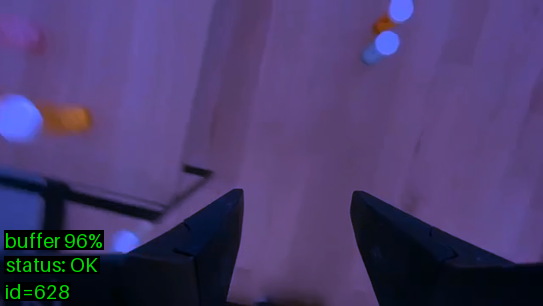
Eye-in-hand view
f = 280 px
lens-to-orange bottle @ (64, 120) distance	8.3 inches
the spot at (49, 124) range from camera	7.7 inches
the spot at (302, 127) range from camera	15.2 inches
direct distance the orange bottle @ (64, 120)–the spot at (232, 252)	8.0 inches
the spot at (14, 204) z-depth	15.5 inches
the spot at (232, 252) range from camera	3.4 inches
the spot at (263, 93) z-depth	14.9 inches
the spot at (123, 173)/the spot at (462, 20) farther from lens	the spot at (462, 20)
